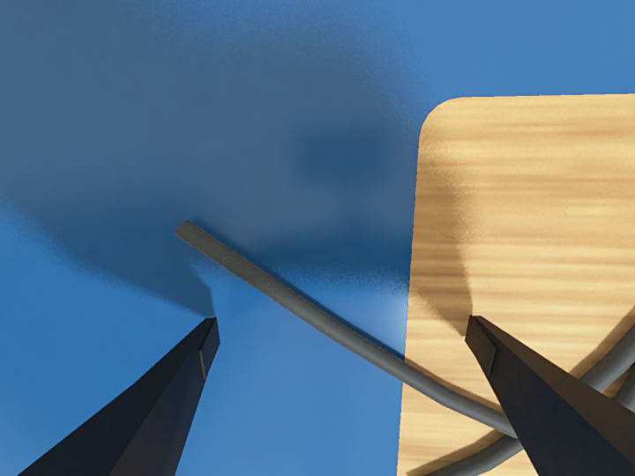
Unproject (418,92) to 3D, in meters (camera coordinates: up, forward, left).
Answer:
(0.045, 0.098, -0.031)

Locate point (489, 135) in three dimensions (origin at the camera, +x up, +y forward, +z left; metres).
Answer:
(0.032, 0.100, -0.054)

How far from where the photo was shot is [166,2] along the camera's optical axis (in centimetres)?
9.7

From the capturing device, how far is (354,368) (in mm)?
123

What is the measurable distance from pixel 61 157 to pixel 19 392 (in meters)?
0.106

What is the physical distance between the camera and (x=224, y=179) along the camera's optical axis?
10.9 cm

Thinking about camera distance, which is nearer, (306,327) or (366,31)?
(366,31)

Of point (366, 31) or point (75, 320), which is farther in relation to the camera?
point (75, 320)

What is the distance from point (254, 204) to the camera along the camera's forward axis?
11.0 cm

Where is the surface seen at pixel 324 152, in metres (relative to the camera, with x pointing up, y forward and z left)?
(0.028, 0.105, -0.002)

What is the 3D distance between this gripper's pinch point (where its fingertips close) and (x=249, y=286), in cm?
3.7

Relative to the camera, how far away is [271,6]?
9.6 cm

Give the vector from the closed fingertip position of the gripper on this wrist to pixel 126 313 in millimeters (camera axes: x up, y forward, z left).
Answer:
(3, 12, 83)

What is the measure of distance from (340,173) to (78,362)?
0.132 meters

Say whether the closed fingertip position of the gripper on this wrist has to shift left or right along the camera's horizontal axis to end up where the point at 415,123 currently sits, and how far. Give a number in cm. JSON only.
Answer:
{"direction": "right", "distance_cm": 2.2}

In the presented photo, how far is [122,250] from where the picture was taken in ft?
0.387

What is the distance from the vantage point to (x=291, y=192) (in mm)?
108

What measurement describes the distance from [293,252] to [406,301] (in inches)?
1.74

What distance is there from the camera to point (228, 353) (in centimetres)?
12.5

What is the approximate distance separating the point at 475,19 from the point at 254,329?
124 millimetres

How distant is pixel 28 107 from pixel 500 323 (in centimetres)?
18.0

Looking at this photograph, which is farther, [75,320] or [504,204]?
[75,320]

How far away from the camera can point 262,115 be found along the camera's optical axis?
10.3 cm
